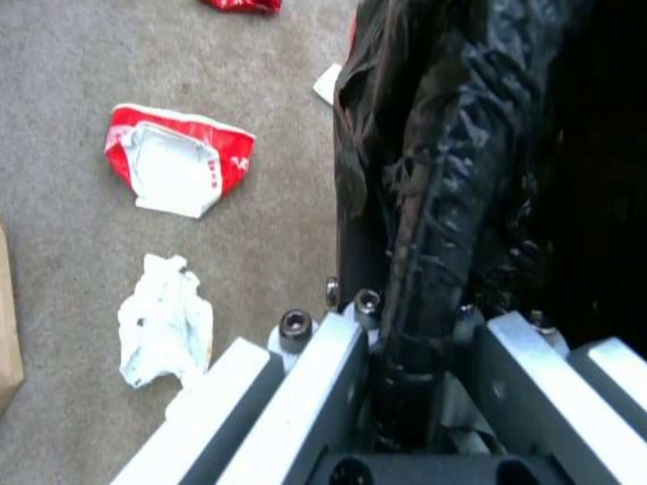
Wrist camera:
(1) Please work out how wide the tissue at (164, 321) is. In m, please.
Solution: approximately 0.091 m
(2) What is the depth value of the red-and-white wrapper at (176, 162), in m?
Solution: approximately 0.414 m
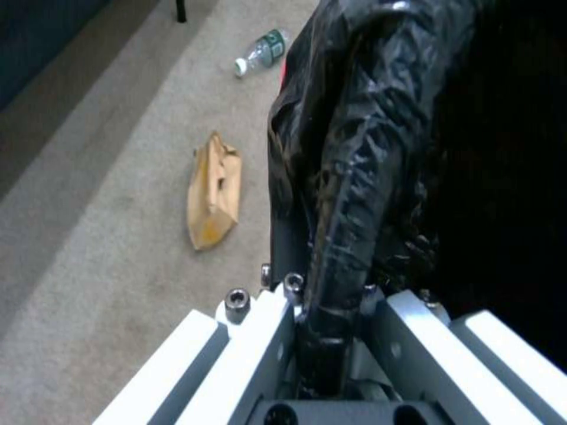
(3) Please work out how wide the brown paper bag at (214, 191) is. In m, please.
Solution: approximately 0.100 m
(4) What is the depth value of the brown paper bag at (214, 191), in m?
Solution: approximately 0.531 m
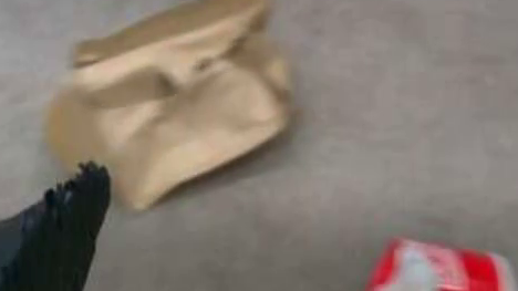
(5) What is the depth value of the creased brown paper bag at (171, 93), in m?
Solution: approximately 0.365 m
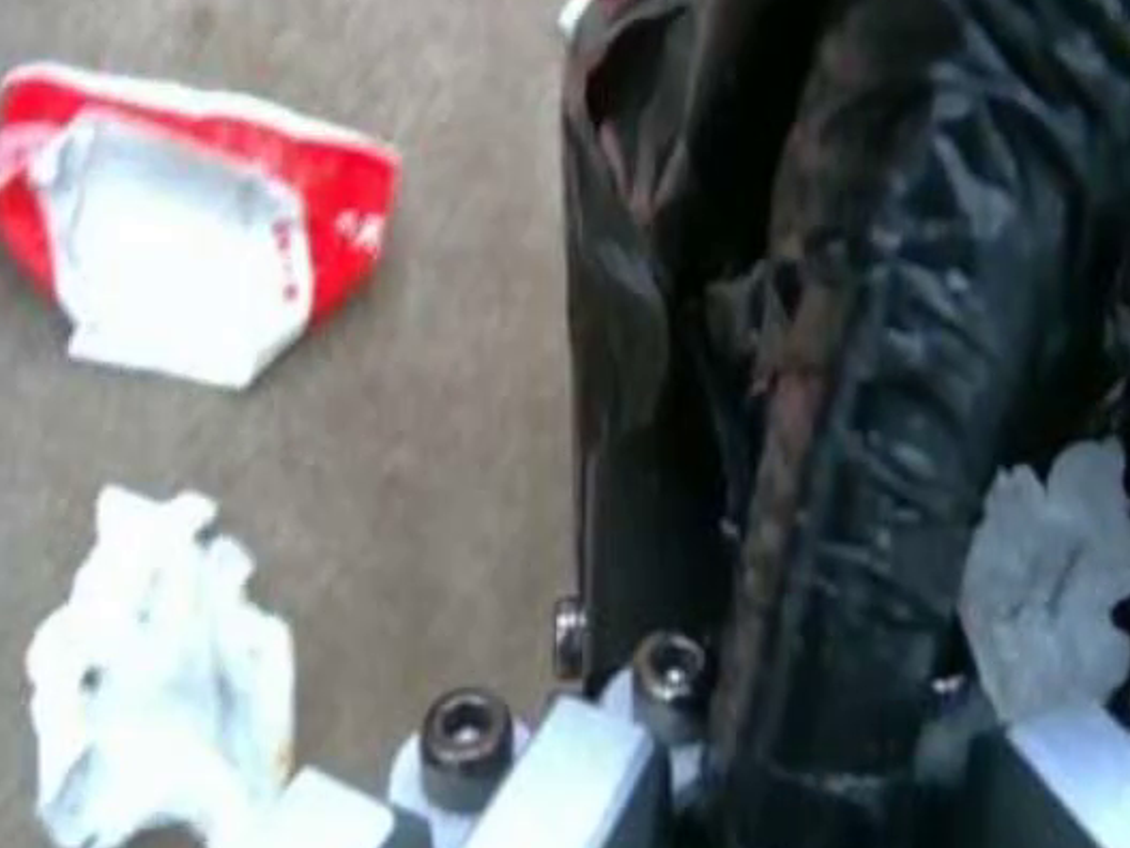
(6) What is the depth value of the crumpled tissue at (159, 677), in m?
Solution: approximately 0.370 m
